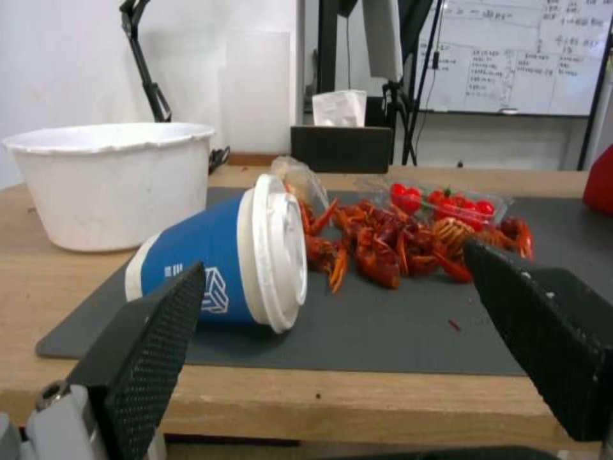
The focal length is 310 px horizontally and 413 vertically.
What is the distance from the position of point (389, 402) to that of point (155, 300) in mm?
148

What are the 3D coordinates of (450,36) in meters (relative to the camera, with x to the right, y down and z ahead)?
(1.064, -1.086, 2.268)

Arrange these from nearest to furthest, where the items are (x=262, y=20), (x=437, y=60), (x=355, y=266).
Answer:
(x=355, y=266)
(x=262, y=20)
(x=437, y=60)

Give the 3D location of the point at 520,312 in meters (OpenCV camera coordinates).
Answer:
(0.061, 0.017, 0.087)

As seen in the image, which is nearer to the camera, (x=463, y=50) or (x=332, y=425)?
(x=332, y=425)

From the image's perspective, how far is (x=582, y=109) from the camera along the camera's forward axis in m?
2.455

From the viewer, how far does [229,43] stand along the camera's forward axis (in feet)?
2.263

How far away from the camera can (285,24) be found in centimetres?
72.8

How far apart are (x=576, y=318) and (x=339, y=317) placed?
7.40 inches

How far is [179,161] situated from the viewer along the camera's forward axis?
35.3 cm

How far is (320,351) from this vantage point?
22.0 centimetres

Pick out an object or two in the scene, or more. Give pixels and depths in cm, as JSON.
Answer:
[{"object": "cup", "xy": [216, 268], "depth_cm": 20.4}]

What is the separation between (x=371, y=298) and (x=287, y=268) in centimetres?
10.6

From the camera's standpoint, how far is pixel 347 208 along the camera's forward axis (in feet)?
1.352

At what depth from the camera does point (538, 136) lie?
2.692 meters

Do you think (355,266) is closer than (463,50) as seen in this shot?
Yes

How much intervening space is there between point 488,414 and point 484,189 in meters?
0.528

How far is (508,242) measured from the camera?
1.123ft
